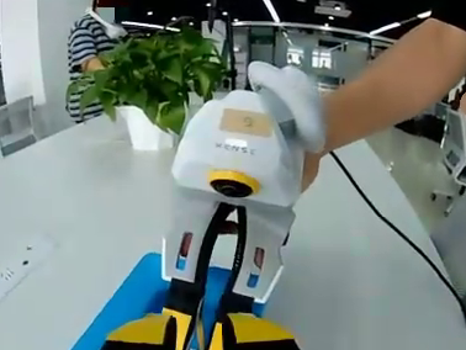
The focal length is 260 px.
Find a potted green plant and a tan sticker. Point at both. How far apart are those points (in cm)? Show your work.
Potted green plant: pixel (152, 73), depth ≈ 51.5 cm
Tan sticker: pixel (239, 122), depth ≈ 12.0 cm
Difference in the image plane ≈ 26.3 cm
Depth difference = 51.5 − 12.0 = 39.5 cm
Straight-line distance = √(difference in the image plane² + depth difference²) = √(26.3² + 39.5²) = 47.5 cm
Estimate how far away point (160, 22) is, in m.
4.560
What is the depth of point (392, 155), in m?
2.756
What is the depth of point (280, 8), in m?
4.374
